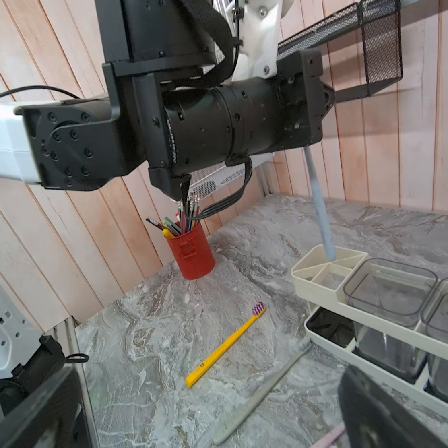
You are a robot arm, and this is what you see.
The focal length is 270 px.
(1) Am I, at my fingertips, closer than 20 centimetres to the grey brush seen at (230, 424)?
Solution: no
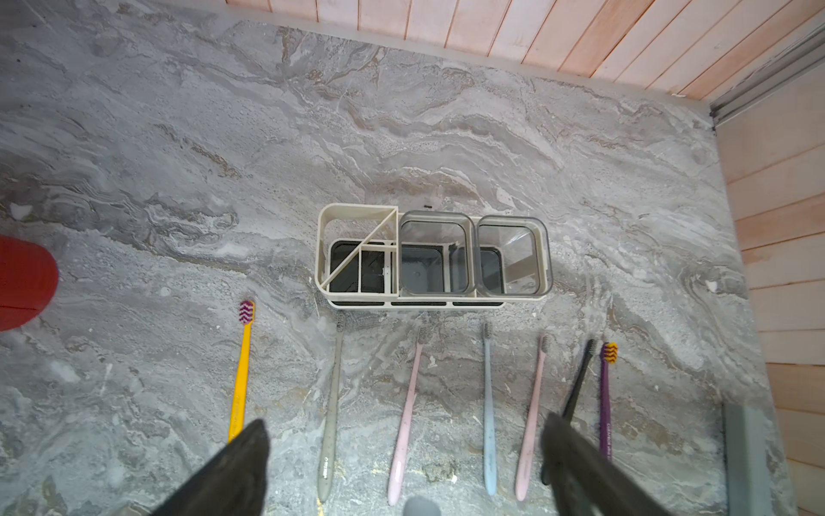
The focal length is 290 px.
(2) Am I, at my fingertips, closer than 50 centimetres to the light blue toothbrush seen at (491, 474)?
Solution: yes
